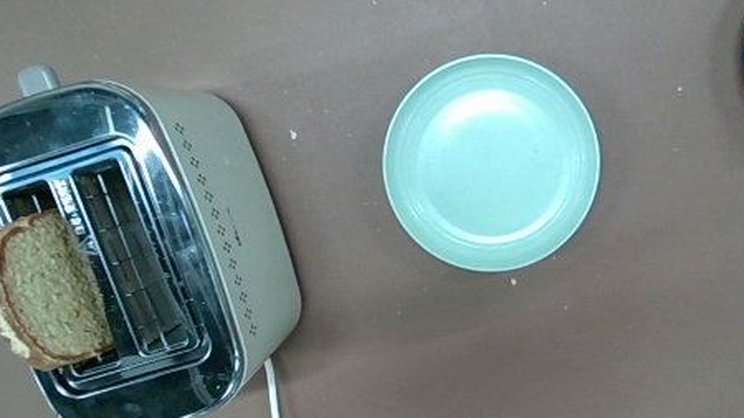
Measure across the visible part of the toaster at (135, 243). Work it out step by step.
Real size ≈ 24.5 cm
Edges: (66, 86), (208, 410)
Size in the image = √((208 − 66)² + (410 − 86)²) = 354 px
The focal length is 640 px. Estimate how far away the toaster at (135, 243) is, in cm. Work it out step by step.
Depth = focal length × real size ÷ size in the image = 640 × 24.5 ÷ 354 = 44.3 cm
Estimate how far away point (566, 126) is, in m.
0.589
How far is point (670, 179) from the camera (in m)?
0.611
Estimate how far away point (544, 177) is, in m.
0.603
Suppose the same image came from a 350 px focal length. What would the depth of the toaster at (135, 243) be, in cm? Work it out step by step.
Depth = focal length × real size ÷ size in the image = 350 × 24.5 ÷ 354 = 24.2 cm
